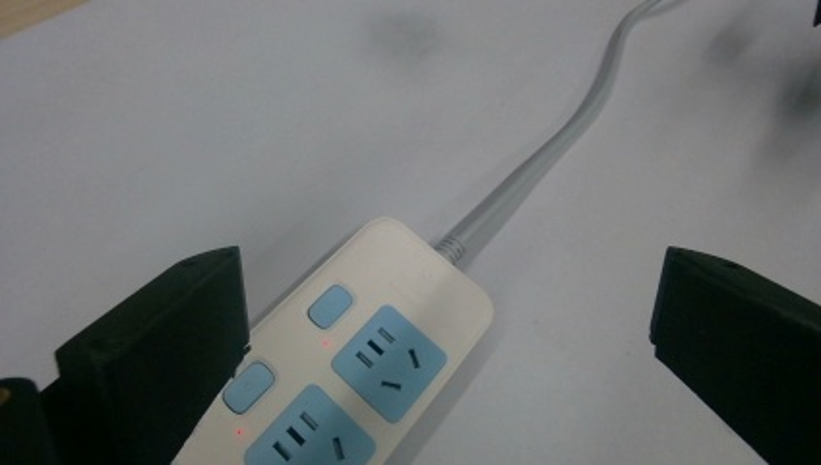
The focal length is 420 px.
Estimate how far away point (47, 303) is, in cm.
18.7
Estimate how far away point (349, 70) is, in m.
0.27
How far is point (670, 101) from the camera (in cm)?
29.6
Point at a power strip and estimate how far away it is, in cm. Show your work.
Position in the image: (363, 343)
Edges: (261, 322), (405, 433)
Apparent size = sqrt((405 - 261)^2 + (433 - 322)^2) = 182 px
Real size ≈ 7.0 cm
Depth = focal length * real size / apparent size = 420 * 7.0 / 182 = 16.2 cm
